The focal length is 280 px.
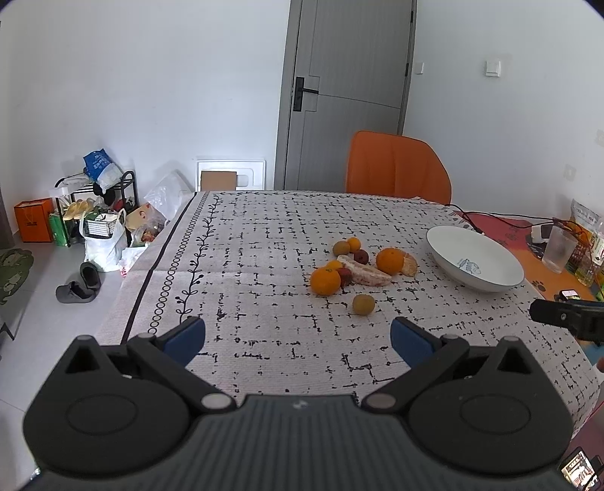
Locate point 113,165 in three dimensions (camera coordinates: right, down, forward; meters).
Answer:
(-1.275, -0.596, 1.548)

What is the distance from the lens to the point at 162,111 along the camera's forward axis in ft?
4.969

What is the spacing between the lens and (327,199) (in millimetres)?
669

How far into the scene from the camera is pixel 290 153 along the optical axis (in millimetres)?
1803

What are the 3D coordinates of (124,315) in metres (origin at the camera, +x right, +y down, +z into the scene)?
(-0.208, 0.075, 0.279)

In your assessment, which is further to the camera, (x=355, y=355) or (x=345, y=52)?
(x=345, y=52)

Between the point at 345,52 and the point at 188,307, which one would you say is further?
the point at 345,52

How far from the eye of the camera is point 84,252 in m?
1.593

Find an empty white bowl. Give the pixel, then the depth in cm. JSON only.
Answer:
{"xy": [474, 258], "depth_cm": 47.7}

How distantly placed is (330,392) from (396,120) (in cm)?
199.4

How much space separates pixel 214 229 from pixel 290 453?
0.481 m

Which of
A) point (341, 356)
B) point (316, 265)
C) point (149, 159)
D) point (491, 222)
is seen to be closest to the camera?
point (341, 356)

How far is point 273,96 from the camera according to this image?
5.232 ft

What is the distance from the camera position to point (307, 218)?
1.830 feet

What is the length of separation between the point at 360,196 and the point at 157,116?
1.554m

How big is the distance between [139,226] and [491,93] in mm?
2118

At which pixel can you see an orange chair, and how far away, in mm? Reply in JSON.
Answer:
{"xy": [396, 168], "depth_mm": 1000}

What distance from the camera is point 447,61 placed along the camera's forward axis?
3.887 feet

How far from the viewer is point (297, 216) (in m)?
0.561

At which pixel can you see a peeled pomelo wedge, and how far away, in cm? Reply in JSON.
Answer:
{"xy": [364, 275], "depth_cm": 38.1}
